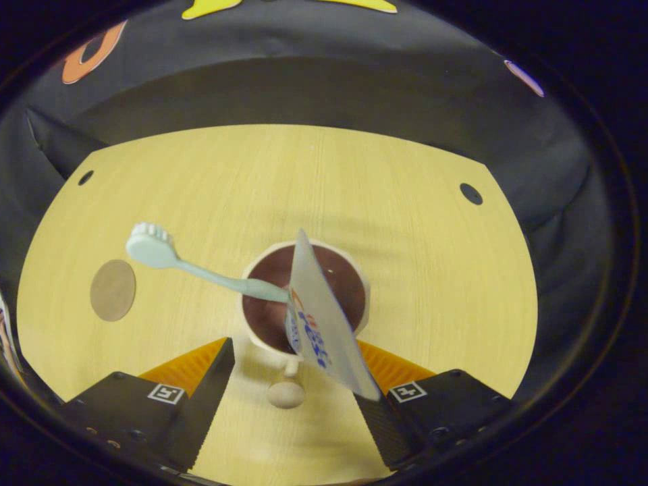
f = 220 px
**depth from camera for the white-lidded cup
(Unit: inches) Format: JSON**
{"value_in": null}

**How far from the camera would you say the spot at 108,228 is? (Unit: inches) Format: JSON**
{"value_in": 8.5}

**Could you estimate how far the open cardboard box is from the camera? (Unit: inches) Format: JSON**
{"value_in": null}

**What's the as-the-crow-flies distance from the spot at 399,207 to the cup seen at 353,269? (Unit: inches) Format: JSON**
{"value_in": 7.5}

